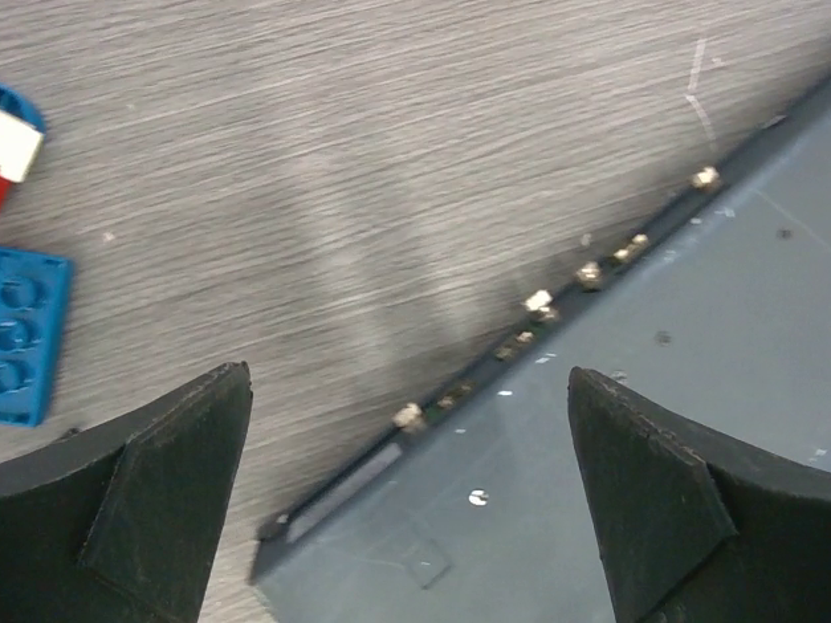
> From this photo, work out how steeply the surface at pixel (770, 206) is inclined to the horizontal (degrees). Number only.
2
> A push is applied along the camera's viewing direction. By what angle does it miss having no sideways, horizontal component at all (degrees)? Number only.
9
